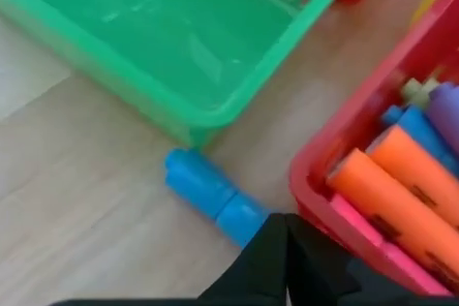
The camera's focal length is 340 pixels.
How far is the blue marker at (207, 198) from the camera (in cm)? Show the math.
True size ≈ 1.5 cm
Edges: (198, 210), (225, 178)
Apparent size = √((225 − 198)² + (210 − 178)²) = 42 px
Depth = focal length × true size ÷ apparent size = 340 × 1.5 ÷ 42 = 12.1 cm
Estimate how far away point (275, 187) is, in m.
0.136
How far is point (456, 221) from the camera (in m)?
0.115
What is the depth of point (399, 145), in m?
0.118
